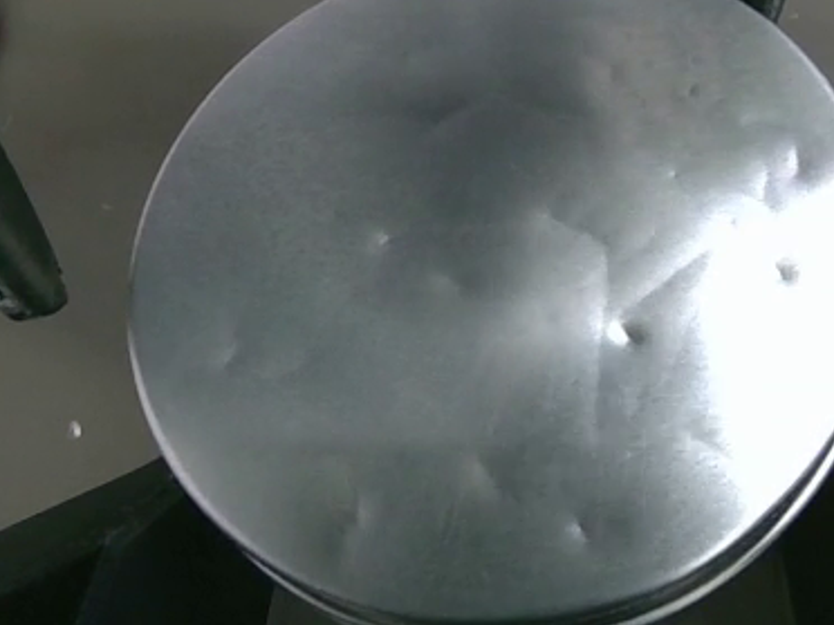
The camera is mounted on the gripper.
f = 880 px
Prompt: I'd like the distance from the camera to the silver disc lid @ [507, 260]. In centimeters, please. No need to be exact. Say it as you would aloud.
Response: nine centimetres

